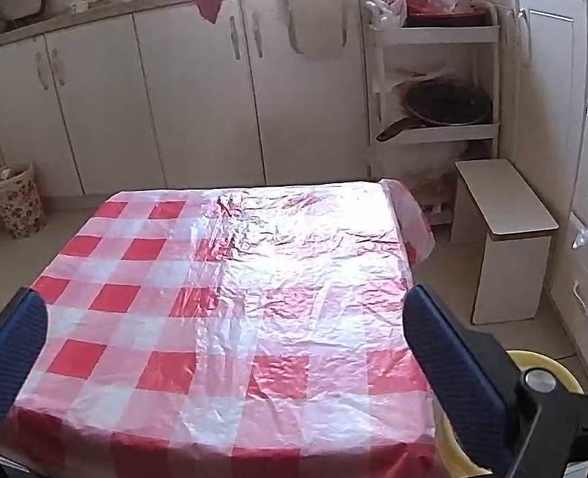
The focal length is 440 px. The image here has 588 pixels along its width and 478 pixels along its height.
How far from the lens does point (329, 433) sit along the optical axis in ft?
1.14

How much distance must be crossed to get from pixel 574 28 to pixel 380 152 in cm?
69.9

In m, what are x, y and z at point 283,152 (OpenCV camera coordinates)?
(-0.034, -0.295, 1.490)

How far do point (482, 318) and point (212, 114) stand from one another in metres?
1.05

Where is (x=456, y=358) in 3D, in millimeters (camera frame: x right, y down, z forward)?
(38, 29, 95)

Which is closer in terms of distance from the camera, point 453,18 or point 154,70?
point 453,18

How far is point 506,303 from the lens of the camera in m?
0.96

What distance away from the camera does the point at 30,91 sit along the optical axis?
137.1 centimetres

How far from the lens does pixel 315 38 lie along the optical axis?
117.2 cm

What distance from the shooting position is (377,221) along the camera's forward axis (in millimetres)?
633

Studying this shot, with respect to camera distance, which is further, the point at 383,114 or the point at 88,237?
the point at 383,114

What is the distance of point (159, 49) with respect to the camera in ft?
4.27

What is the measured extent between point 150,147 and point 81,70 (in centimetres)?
38.1

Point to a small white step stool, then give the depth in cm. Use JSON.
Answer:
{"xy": [508, 241], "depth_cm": 87.4}

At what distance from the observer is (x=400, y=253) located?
56.2 centimetres

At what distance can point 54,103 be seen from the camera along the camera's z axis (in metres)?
1.40

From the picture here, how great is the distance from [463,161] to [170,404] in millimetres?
1050

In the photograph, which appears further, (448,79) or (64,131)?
(64,131)
